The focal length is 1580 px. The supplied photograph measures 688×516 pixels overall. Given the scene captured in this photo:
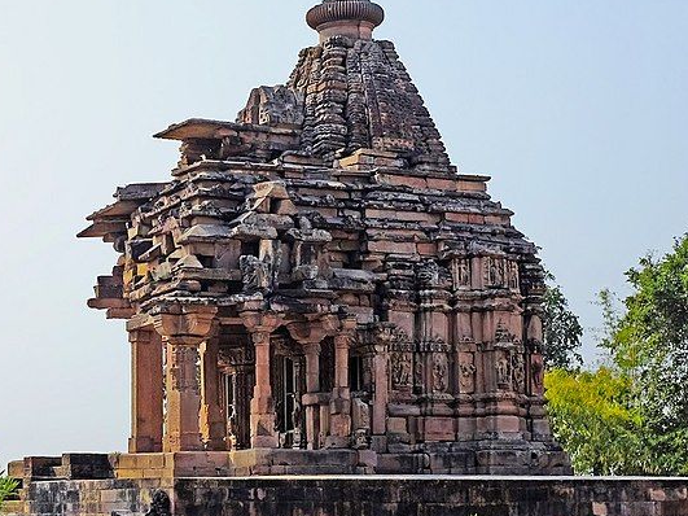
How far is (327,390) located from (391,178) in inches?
185

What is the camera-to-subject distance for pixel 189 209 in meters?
27.9

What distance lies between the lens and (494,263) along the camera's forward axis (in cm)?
3005

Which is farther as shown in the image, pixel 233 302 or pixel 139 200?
pixel 139 200

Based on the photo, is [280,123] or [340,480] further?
[280,123]

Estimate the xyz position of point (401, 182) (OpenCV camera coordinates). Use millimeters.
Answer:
(1109, -1476, 30916)

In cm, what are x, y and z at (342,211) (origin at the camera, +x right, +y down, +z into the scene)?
(-2, -86, 2957)

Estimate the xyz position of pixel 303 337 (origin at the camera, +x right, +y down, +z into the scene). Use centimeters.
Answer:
(-70, 138, 2748)

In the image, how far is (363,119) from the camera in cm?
3236

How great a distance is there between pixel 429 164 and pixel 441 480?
10.8m

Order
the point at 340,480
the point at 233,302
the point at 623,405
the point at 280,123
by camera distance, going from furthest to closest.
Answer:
1. the point at 623,405
2. the point at 280,123
3. the point at 233,302
4. the point at 340,480

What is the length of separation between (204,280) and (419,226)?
5209 mm

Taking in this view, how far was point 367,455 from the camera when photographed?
90.2ft

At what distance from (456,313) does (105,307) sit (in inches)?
288

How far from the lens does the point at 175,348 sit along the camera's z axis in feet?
87.0

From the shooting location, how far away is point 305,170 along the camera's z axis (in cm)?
2989

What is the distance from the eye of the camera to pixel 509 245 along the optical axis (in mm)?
30796

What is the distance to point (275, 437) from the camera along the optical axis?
26.5 m

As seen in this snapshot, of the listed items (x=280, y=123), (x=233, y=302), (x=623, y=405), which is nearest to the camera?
(x=233, y=302)

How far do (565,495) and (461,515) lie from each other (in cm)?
166

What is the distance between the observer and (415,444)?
96.8ft

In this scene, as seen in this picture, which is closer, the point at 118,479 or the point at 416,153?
the point at 118,479

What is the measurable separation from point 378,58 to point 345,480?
45.1ft
